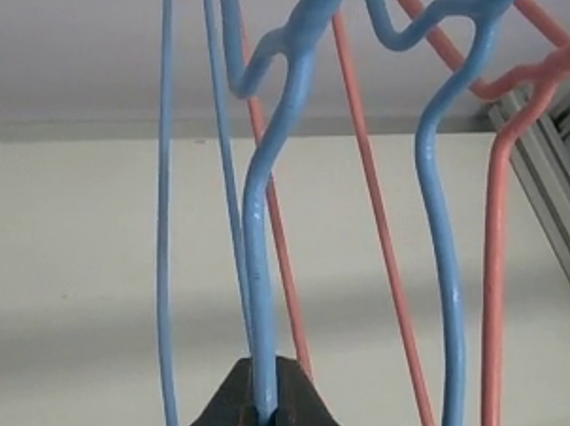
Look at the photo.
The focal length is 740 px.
Input: How far is the surface at (14, 153) from the surface at (316, 178)? Reply in plain English.
Output: Estimated: 10.3 in.
Input: Compute the depth of the surface at (367, 300) in camera coordinates. Reply in plain English.
Output: Roughly 24.8 in from the viewpoint.
Input: Of the surface at (299, 408) and the surface at (201, 36), is the latter farther from the camera?
Output: Yes.
Input: the camera and the surface at (548, 411) more than 60 in apart?
Output: No.
